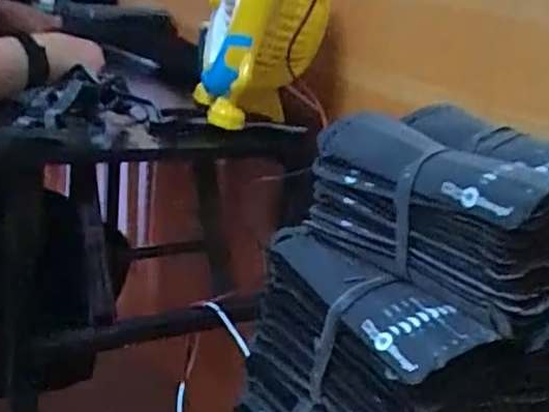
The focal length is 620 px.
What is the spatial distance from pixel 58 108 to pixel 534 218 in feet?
1.678

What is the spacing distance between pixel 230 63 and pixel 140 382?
47.5 cm

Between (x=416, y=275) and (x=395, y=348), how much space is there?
0.234 feet

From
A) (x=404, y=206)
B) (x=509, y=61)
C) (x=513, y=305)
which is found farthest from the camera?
(x=509, y=61)

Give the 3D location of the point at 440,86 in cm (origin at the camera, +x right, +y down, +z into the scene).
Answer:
(34.4, -24.7, 127.4)

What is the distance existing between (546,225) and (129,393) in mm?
706

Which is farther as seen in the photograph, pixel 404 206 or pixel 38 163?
pixel 38 163

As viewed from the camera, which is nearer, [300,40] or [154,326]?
[300,40]

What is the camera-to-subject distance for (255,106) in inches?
35.86

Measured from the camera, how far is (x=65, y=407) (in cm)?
96.4

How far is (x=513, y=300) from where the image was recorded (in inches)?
16.47

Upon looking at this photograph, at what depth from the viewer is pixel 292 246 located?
0.549 metres

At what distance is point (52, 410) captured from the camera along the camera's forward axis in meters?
0.963

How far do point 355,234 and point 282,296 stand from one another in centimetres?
8.9

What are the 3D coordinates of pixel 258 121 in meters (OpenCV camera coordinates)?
(-0.020, -0.109, 0.808)

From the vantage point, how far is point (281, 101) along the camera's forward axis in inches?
36.23

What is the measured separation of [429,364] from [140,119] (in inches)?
20.03

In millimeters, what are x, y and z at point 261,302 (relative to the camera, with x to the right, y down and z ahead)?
(-12, 88, 570)

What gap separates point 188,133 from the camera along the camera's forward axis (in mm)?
774

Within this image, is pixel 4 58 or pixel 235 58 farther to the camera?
pixel 235 58

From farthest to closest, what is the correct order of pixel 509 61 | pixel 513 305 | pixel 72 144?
pixel 509 61, pixel 72 144, pixel 513 305

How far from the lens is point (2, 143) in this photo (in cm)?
68.4

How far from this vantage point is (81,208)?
2.476ft
